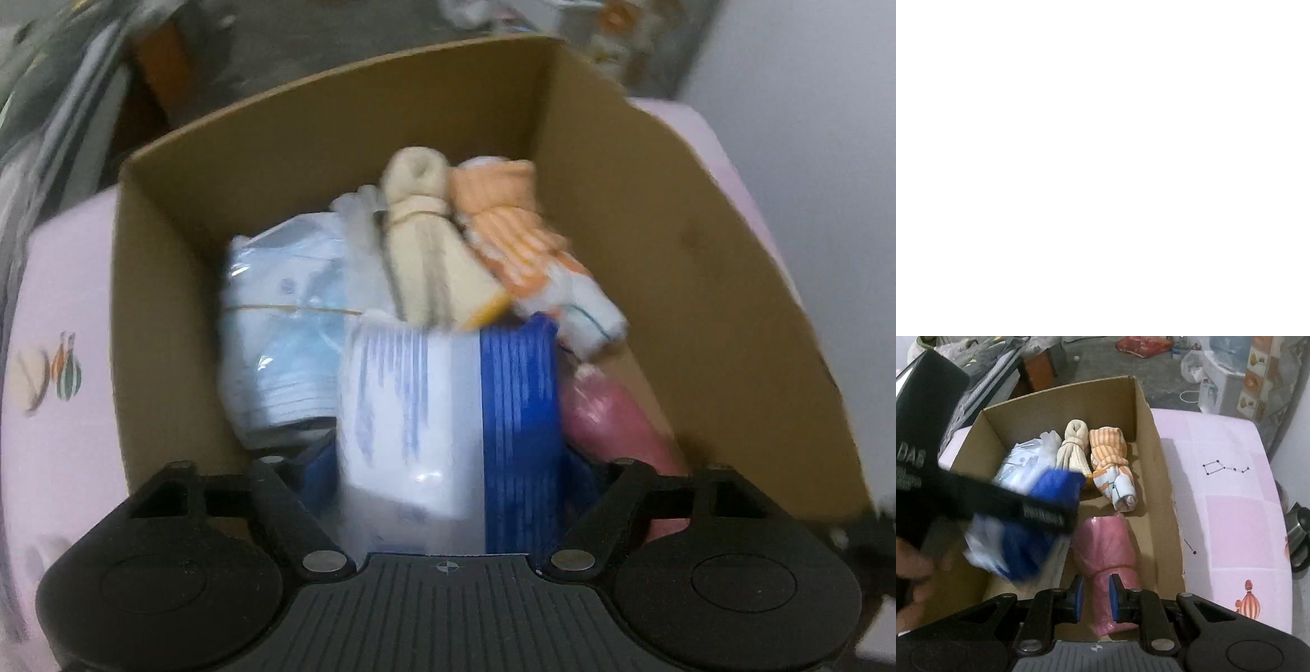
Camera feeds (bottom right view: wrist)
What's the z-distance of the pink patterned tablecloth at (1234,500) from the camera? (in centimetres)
26.4 centimetres
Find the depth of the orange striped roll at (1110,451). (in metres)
0.287 metres
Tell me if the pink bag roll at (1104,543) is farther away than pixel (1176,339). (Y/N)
N
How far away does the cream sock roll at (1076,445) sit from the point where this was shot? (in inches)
11.6 inches
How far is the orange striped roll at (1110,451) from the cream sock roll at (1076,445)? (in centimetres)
4.7 centimetres
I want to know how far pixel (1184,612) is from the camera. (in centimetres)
7.5 centimetres
